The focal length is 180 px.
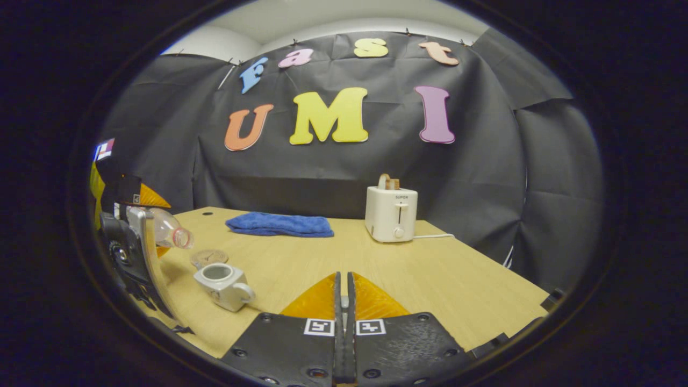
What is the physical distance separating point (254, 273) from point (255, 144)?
76.2cm

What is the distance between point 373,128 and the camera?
659mm

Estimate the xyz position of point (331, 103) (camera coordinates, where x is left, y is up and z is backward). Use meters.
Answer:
(0.044, 0.553, -0.680)

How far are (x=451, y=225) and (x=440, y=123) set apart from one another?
0.501 meters

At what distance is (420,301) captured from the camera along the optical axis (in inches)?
8.42

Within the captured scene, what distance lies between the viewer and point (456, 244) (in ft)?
1.458

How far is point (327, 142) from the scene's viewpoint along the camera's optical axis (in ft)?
2.350

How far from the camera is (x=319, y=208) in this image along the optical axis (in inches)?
30.84

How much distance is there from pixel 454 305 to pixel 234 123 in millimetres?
1250

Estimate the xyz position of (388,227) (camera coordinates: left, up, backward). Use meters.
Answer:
(-0.133, -0.055, -0.483)

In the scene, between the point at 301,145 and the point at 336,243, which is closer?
the point at 336,243

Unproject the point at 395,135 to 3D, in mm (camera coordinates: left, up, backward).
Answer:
(-221, 341, -640)

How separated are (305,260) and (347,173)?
0.472 m

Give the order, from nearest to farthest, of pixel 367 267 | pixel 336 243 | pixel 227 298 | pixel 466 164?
pixel 227 298 → pixel 367 267 → pixel 336 243 → pixel 466 164

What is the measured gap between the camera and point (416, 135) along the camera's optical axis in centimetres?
62.0

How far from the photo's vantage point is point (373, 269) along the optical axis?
335 mm

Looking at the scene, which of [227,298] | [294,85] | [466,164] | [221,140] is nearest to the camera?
[227,298]

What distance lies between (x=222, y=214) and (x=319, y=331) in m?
0.870

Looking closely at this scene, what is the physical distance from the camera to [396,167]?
0.677 m

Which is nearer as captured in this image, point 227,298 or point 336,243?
point 227,298

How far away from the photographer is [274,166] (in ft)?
2.532

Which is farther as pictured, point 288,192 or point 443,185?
point 288,192

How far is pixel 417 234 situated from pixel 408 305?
1.278ft
